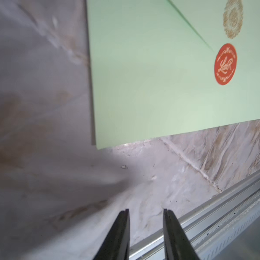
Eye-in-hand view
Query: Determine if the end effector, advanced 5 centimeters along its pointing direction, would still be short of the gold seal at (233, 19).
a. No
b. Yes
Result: b
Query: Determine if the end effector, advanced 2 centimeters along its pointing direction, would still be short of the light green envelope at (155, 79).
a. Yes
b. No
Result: a
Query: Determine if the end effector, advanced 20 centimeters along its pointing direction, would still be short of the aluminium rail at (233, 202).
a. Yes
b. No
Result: b
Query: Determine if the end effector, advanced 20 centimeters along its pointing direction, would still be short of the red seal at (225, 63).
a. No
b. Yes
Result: a
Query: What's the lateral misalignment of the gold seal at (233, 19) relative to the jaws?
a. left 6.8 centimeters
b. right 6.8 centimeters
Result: b
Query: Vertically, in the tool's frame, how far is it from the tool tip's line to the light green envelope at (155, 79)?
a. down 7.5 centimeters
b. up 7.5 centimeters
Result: b
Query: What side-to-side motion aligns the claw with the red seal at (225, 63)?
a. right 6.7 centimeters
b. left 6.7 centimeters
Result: a
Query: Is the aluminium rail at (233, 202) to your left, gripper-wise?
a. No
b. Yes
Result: a
